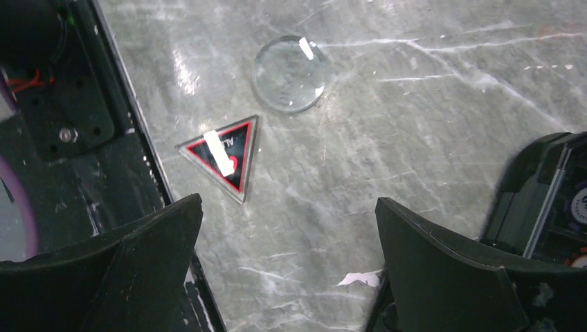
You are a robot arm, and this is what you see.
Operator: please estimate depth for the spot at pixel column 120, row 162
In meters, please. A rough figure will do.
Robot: 0.25 meters.
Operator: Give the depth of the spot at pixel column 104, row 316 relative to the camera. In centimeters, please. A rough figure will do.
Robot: 8 centimeters.
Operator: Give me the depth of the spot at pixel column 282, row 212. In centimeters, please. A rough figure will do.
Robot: 24 centimeters.
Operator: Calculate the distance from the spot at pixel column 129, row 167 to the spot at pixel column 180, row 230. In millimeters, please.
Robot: 157 millimeters.
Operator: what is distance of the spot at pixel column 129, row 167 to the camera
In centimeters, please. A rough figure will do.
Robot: 25 centimeters.
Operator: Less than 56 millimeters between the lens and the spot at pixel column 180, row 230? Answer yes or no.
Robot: No.
